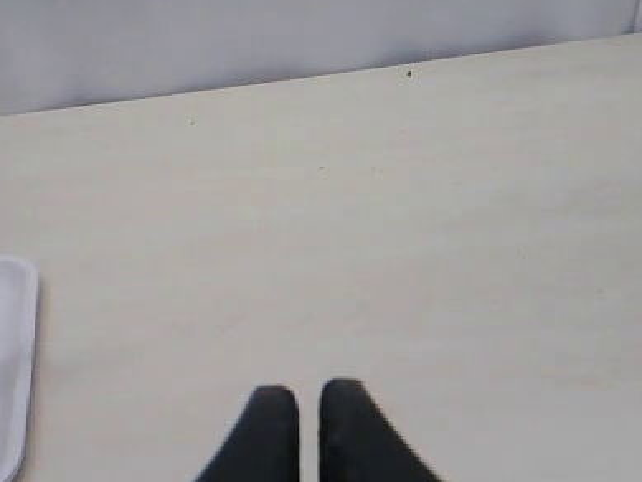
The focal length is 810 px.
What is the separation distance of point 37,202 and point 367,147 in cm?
23.4

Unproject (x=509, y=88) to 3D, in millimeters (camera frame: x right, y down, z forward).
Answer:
(147, -120, 652)

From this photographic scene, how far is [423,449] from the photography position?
353mm

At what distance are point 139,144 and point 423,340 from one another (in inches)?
11.97

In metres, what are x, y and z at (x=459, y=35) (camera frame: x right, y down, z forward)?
(0.117, -0.175, 0.705)

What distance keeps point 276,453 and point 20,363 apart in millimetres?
346

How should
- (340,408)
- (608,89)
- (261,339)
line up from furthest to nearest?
(608,89) → (261,339) → (340,408)

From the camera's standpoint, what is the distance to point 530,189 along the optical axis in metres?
0.525

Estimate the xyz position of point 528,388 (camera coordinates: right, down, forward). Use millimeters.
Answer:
(95, 68, 380)

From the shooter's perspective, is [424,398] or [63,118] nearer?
[424,398]

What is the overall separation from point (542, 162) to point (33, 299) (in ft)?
1.100

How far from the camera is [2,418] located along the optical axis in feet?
1.252

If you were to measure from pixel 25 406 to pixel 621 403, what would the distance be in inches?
10.73

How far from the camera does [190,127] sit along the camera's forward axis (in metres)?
0.632

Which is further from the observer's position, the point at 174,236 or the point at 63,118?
the point at 63,118

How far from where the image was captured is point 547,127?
1.944 ft

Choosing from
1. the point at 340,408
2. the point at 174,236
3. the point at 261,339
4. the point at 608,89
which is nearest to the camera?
the point at 340,408

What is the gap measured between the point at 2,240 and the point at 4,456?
19.7 centimetres

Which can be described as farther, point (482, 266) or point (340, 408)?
point (482, 266)

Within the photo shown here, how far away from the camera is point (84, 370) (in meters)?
0.406

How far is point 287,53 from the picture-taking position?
0.694 meters

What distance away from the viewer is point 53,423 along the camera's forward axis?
37.6 cm

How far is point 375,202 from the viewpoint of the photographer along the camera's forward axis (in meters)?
0.524
